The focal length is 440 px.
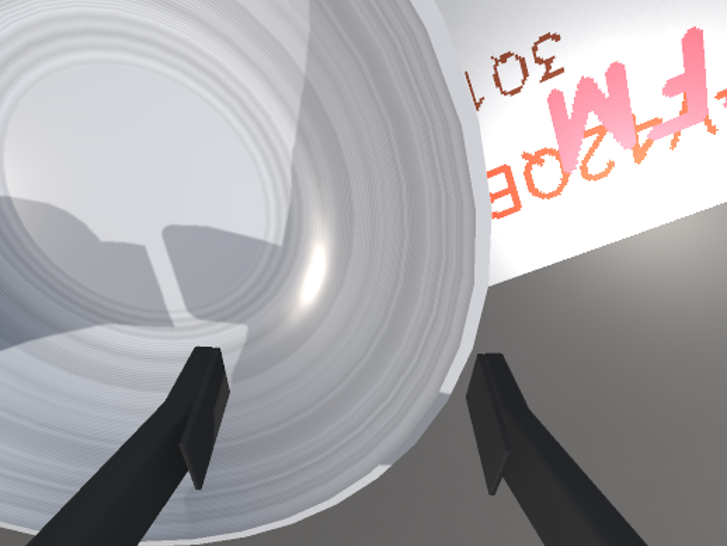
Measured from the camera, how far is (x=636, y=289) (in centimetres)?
15.7

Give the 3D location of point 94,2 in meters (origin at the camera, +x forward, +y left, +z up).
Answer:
(0.107, 0.067, 0.068)

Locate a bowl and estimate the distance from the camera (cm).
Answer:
(181, 214), 13.8 cm

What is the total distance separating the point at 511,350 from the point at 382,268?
0.249 feet

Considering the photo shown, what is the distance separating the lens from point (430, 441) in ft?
0.644

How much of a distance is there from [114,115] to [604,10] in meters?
0.137

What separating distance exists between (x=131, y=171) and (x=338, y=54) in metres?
0.077

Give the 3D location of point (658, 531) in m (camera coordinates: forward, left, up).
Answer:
(0.229, -0.152, -0.133)

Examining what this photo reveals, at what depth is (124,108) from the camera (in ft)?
0.401

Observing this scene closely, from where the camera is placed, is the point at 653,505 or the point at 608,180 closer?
the point at 608,180

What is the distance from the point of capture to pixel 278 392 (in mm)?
152

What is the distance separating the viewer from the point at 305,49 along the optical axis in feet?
0.332

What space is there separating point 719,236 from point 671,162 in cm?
3.5

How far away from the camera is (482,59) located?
4.72 inches

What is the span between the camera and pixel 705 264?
15.2cm

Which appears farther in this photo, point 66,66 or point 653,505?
point 653,505

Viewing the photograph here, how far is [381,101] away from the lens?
3.81 inches
